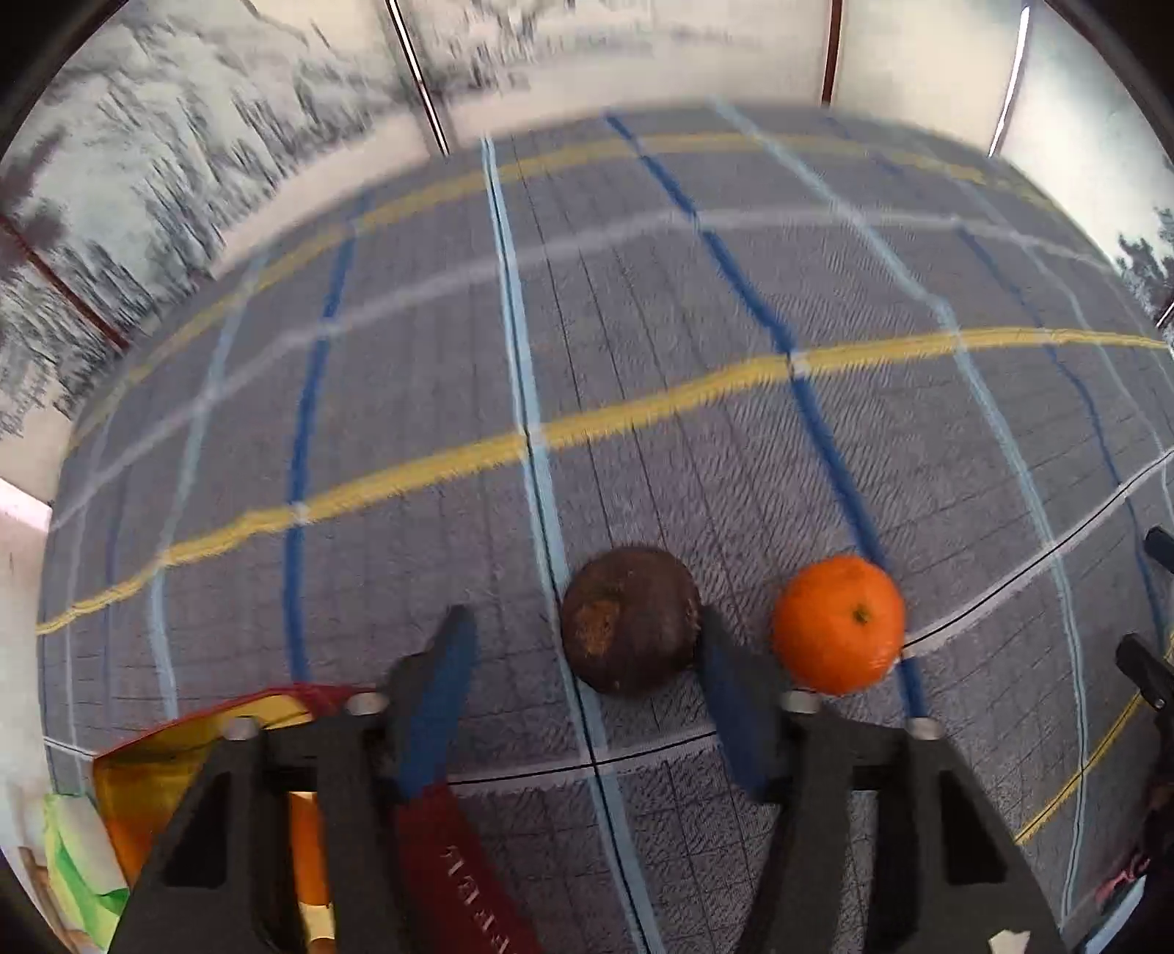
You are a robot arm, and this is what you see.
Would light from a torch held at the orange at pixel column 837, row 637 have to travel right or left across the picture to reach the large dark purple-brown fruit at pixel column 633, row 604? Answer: left
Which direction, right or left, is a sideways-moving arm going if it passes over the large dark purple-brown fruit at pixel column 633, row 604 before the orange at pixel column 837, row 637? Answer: right
